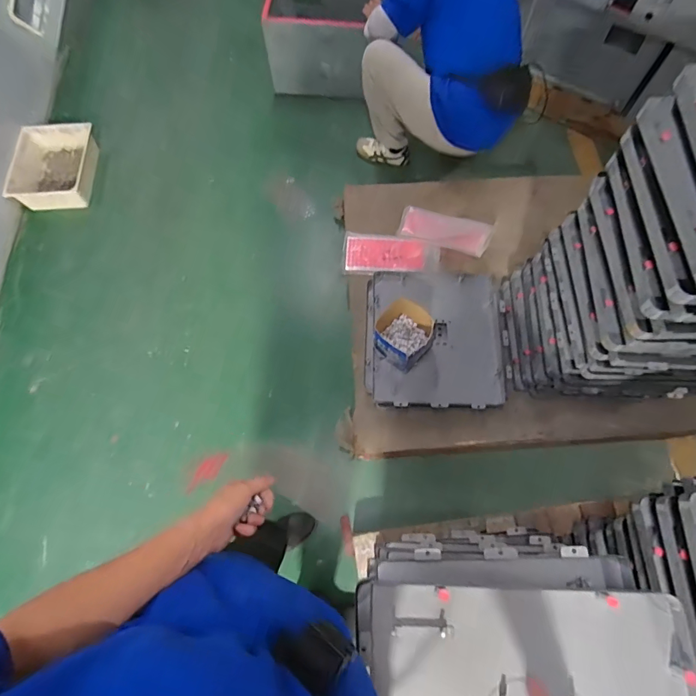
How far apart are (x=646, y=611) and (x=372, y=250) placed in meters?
1.159

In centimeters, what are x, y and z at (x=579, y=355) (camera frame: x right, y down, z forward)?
(53.9, 1.7, 98.7)

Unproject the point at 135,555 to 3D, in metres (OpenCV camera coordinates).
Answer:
(-0.207, 0.201, 0.413)

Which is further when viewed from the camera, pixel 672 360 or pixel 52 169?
pixel 52 169

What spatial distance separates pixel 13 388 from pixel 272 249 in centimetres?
98.3

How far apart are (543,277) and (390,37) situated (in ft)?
3.207

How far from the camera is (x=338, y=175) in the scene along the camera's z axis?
5.714 ft

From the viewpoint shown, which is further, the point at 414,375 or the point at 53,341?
the point at 53,341

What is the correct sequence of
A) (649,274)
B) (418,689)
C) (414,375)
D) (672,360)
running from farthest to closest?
(414,375), (672,360), (649,274), (418,689)

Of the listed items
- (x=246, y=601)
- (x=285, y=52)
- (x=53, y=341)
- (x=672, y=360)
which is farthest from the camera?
(x=285, y=52)

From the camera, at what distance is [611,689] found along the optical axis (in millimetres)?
597

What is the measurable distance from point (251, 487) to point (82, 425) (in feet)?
3.703

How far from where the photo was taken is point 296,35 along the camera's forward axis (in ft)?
5.519

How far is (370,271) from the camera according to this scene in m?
1.439

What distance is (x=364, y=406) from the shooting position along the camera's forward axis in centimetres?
128.2

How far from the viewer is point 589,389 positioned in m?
1.088

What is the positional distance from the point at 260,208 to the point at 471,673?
1.527m

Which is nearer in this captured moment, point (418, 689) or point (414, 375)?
point (418, 689)

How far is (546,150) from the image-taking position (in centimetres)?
187.2

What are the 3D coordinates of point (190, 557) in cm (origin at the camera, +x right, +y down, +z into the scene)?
(-16.8, 22.4, 45.2)

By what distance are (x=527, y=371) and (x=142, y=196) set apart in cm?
157.3

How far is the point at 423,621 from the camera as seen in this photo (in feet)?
1.971

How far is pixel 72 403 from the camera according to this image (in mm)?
1403
